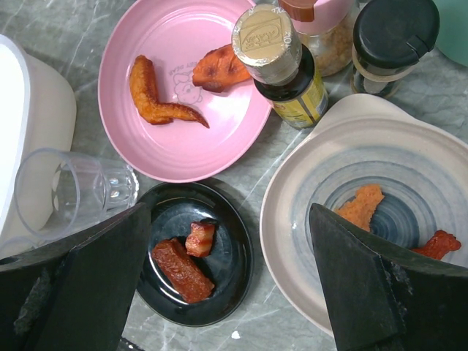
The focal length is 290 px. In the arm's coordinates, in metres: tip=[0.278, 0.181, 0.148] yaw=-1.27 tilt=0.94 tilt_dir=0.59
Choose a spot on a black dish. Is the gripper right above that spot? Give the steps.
Black dish: pixel (178, 205)
Spot straight below the gripper: (282, 195)
Gap right in the image ~ -0.112 m
Gap up in the image ~ -0.013 m
Image right, in the arm's axes = (cos(yaw), sin(yaw)) = (cos(-1.27), sin(-1.27)) = (0.296, -0.955)
Image up, in the arm's axes = (-sin(yaw), cos(yaw)) = (0.955, 0.296)
Move = gap right * image right + gap up * image up = -0.112 * (0.296, -0.955) + (-0.013) * (0.955, 0.296) = (-0.046, 0.103) m
Target = tip + move = (0.278, 0.181) + (-0.046, 0.103) = (0.232, 0.284) m
Distance to move = sqrt((-0.046)**2 + 0.103**2) = 0.113 m
Lined up (within 0.02 m)? 0.113 >= 0.02, so no
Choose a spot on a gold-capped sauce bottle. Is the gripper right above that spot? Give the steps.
Gold-capped sauce bottle: pixel (267, 44)
Spot straight below the gripper: (282, 195)
Gap right in the image ~ 0.025 m, after correcting for the viewing angle (in raw pixels, the point is left of the landing spot)
Gap up in the image ~ 0.075 m
Image right, in the arm's axes = (cos(yaw), sin(yaw)) = (cos(-1.27), sin(-1.27)) = (0.296, -0.955)
Image up, in the arm's axes = (-sin(yaw), cos(yaw)) = (0.955, 0.296)
Move = gap right * image right + gap up * image up = 0.025 * (0.296, -0.955) + 0.075 * (0.955, 0.296) = (0.079, -0.002) m
Target = tip + move = (0.278, 0.181) + (0.079, -0.002) = (0.357, 0.179) m
Distance to move = sqrt(0.079**2 + (-0.002)**2) = 0.079 m
Lined up (within 0.02 m)? 0.079 >= 0.02, so no
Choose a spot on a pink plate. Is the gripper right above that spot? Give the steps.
Pink plate: pixel (174, 32)
Spot straight below the gripper: (282, 195)
Gap right in the image ~ -0.117 m
Gap up in the image ~ 0.170 m
Image right, in the arm's axes = (cos(yaw), sin(yaw)) = (cos(-1.27), sin(-1.27)) = (0.296, -0.955)
Image up, in the arm's axes = (-sin(yaw), cos(yaw)) = (0.955, 0.296)
Move = gap right * image right + gap up * image up = -0.117 * (0.296, -0.955) + 0.170 * (0.955, 0.296) = (0.128, 0.162) m
Target = tip + move = (0.278, 0.181) + (0.128, 0.162) = (0.406, 0.343) m
Distance to move = sqrt(0.128**2 + 0.162**2) = 0.206 m
Lined up (within 0.02 m)? 0.206 >= 0.02, so no
